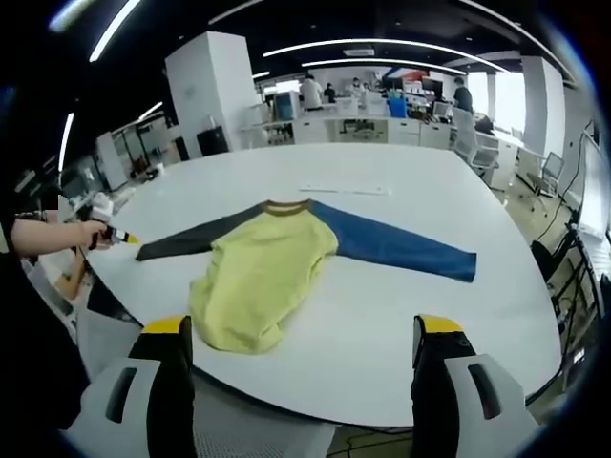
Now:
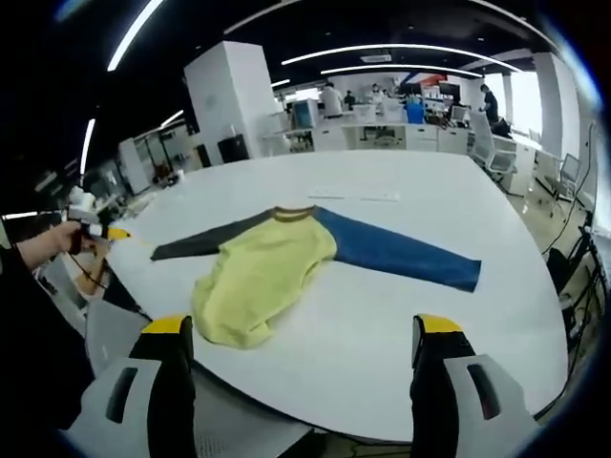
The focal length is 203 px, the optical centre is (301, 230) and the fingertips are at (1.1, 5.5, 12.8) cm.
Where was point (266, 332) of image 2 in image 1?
[277, 334]
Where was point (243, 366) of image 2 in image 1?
[256, 372]
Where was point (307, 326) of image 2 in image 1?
[313, 325]
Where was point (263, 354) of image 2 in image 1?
[273, 357]
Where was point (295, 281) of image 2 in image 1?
[301, 278]
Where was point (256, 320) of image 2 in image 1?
[266, 322]
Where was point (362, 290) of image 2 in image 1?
[367, 284]
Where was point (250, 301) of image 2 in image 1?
[254, 302]
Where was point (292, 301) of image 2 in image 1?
[300, 300]
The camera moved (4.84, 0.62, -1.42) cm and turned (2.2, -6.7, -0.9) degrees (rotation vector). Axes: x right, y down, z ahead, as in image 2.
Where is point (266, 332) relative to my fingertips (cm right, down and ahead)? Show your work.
In image 1: (277, 334)
Lens distortion: small
Corrected for the turn = (277, 334) rotated by (-2.2, 6.7, 0.9) degrees = (299, 343)
Shift in x = 299 − 266 = 33 px
Pixels from centre = 299 − 301 = -2 px
Depth = (focal length × move right − pixels from centre × move ahead) / shift = (203 × 4.84 − (-2) × (-1.42)) / 33 = (982.52 − 2.84) / 33 = 979.68 / 33 = 29.7 cm
Right of the camera ≈ -5.7 cm
Down from the camera ≈ 16.6 cm
From the fingertips = (right, down, depth) − fingertips = (-5.7, 16.6, 29.7) − (1.1, 5.5, 12.8) = (-6.8, 11.1, 16.9) cm
Is that point where the fingertips would close? no
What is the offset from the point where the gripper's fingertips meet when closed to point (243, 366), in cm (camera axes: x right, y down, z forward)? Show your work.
In image 1: (256, 372)
Lens distortion: too large to triangulate
Estimated depth ≈ 25.0 cm
Right of the camera ≈ -8.9 cm
Down from the camera ≈ 21.0 cm
From the fingertips = (right, down, depth) − fingertips = (-8.9, 21.0, 25.0) − (1.1, 5.5, 12.8) = (-10.0, 15.5, 12.2) cm
Is that point where the fingertips would close? no
